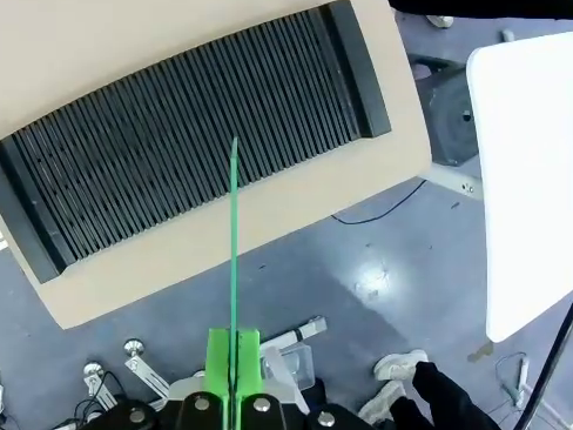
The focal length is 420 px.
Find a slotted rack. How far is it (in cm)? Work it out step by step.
Position in the image: (191, 141)
Edges: (154, 64), (213, 199)
Size in pixels = √((213 − 154)² + (199 − 64)²) = 147 px
Physical size ≈ 17.6 cm
Distance = focal length × physical size ÷ size in pixels = 420 × 17.6 ÷ 147 = 50.3 cm
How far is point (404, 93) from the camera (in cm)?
53.0
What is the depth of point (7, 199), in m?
0.442
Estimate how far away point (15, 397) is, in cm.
159.9
